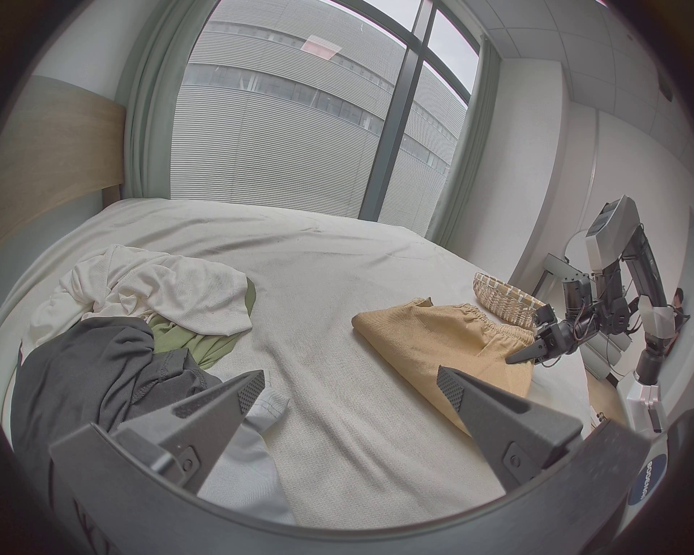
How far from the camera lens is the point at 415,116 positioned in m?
1.14

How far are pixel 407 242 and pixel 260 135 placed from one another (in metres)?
1.05

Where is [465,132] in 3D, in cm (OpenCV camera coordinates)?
(111.2, -136.0, 129.0)

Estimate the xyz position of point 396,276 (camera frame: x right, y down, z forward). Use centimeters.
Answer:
(13.8, -0.3, 50.4)

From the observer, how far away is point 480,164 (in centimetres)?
152.1

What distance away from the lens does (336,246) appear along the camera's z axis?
58.3 centimetres

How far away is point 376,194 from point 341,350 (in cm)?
134.1

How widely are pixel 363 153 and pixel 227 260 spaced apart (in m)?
1.32

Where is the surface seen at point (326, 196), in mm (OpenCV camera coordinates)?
(-142, -573, 1256)

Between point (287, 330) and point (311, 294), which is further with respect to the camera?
point (311, 294)

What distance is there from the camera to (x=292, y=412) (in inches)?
5.97

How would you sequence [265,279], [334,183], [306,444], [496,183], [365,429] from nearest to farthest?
[306,444] → [365,429] → [265,279] → [334,183] → [496,183]

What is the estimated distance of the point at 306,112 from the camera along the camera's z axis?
911mm

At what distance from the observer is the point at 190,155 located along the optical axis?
2.322 feet

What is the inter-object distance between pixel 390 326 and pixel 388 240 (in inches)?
26.86

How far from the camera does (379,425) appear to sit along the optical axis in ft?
0.52

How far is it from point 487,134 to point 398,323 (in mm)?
2384

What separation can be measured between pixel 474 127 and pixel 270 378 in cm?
230.8

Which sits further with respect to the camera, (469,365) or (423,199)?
(423,199)

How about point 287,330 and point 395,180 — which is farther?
point 395,180

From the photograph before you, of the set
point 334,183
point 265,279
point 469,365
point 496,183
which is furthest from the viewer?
point 496,183

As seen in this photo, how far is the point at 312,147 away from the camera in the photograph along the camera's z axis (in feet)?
3.43

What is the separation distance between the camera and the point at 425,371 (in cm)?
19.2
